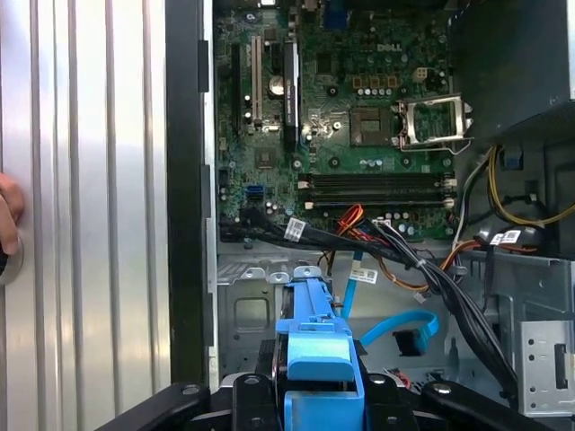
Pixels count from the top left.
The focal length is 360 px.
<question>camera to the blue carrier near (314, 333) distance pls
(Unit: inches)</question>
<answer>5 in</answer>
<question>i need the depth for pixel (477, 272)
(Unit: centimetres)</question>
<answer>32 cm</answer>
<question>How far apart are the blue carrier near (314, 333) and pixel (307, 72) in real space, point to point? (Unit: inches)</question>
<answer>12 in</answer>
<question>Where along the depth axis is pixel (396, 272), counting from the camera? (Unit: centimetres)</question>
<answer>38 cm</answer>
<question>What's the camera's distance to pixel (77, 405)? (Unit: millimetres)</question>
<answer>375 mm</answer>
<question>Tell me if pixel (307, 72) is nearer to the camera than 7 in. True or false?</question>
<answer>false</answer>
